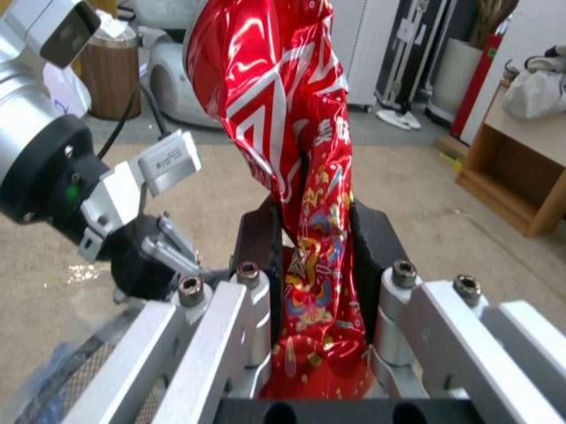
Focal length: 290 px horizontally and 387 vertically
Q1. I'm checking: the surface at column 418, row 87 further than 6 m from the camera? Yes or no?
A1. No.

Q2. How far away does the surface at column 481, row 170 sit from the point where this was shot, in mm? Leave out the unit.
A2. 1600

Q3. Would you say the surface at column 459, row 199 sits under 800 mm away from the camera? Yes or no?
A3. No.

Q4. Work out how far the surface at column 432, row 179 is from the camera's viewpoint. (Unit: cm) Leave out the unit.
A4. 154.0

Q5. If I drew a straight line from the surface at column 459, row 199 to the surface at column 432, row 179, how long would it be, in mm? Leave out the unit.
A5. 153

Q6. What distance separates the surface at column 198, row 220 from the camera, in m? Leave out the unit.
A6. 0.898

